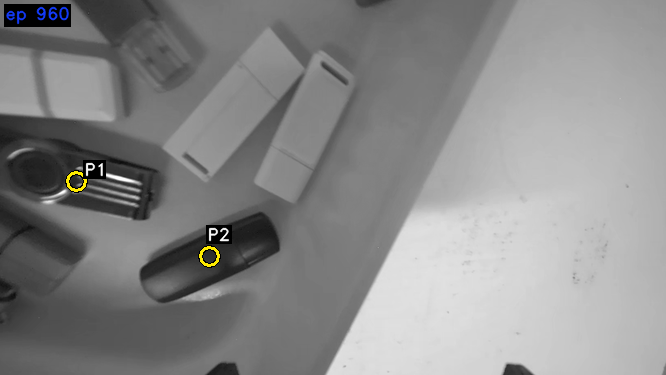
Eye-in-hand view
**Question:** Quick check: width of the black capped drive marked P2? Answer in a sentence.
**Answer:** Edge to edge, the black capped drive marked P2 spans 0.7 inches.

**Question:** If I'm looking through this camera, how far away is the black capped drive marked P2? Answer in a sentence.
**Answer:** Looking through the camera, the black capped drive marked P2 is about 4.4 inches away.

